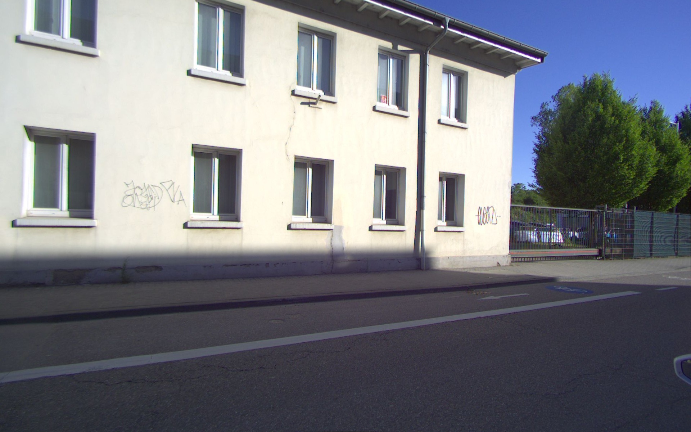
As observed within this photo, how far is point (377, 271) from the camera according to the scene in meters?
9.23

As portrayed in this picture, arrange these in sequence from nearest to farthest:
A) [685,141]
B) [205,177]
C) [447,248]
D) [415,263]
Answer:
1. [205,177]
2. [415,263]
3. [447,248]
4. [685,141]

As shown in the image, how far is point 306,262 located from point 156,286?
3174mm

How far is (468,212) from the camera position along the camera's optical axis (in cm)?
1100

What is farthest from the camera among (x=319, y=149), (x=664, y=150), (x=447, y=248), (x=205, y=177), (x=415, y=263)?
(x=664, y=150)

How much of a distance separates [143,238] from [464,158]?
28.9 ft

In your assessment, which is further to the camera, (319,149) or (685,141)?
(685,141)

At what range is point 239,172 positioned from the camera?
7740mm

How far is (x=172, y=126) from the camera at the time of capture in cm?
712

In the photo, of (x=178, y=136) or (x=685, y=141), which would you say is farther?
(x=685, y=141)

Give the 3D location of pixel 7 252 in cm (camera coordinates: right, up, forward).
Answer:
(-577, -56, 601)

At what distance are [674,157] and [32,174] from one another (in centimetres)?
2462

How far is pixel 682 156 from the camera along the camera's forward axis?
17.6m

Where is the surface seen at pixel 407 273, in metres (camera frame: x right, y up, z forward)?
(1.58, -1.39, 9.39)

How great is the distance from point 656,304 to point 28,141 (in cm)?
1219

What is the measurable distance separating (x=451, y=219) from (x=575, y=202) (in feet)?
27.1

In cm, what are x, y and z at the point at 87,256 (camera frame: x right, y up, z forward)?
(-479, -67, 651)

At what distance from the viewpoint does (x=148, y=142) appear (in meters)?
6.93

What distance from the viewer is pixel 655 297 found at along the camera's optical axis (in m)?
7.60

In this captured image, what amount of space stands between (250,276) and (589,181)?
48.1 feet

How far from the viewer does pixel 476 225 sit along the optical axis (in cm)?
1116

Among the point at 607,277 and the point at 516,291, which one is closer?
the point at 516,291

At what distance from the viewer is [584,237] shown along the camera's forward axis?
16.4 meters
